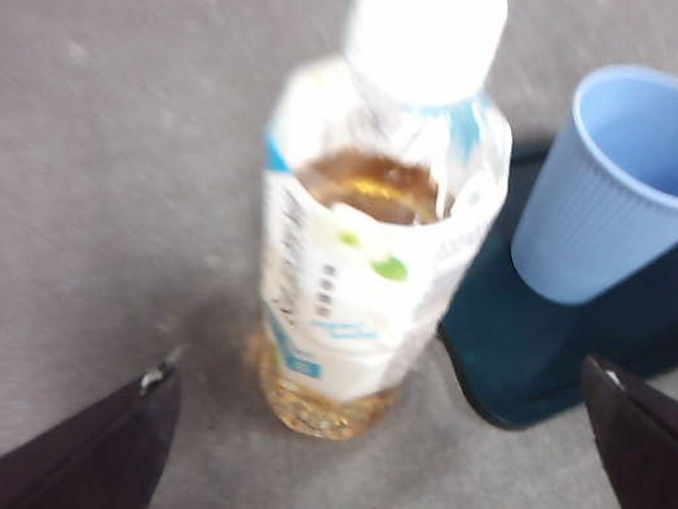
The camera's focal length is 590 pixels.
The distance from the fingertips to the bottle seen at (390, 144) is 0.05 metres.
